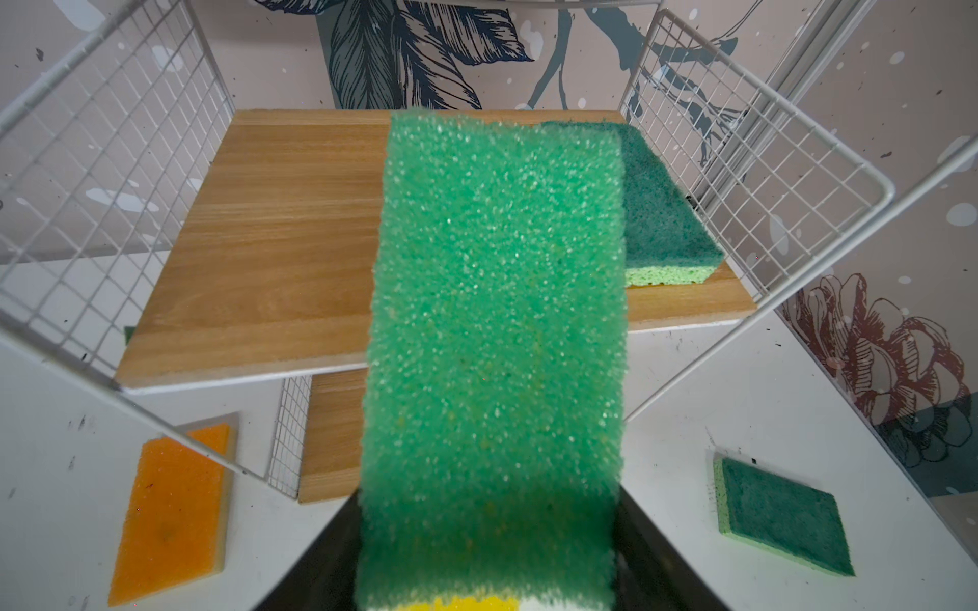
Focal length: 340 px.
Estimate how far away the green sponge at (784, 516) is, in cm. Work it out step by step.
Real size ≈ 7.6 cm
Opposite edges: (772, 551), (797, 482)
Apparent size = √((797 - 772)² + (551 - 482)²) = 73 px
Depth = focal length × real size / apparent size = 340 × 7.6 / 73 = 35.4 cm
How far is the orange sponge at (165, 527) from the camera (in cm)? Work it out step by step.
Real size ≈ 8.0 cm
Opposite edges: (126, 519), (224, 540)
Apparent size = √((224 - 126)² + (540 - 519)²) = 100 px
Depth = focal length × real size / apparent size = 340 × 8.0 / 100 = 27.2 cm
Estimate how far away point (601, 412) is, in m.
0.09
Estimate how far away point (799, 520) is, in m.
0.35
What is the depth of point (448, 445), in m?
0.08
